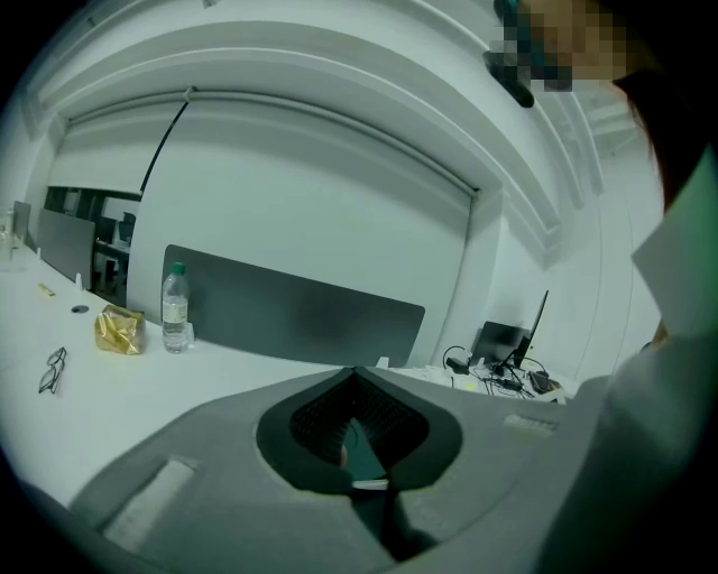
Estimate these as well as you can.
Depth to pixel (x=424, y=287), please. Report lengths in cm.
89 cm

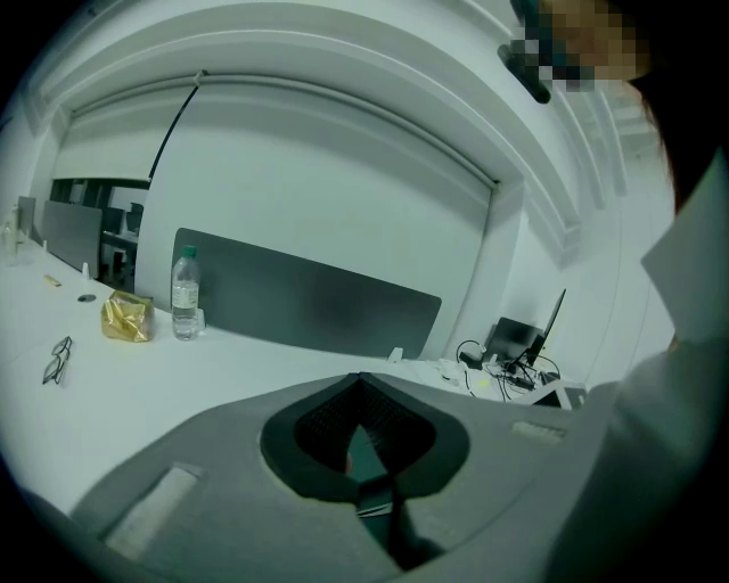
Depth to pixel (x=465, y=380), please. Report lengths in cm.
51 cm

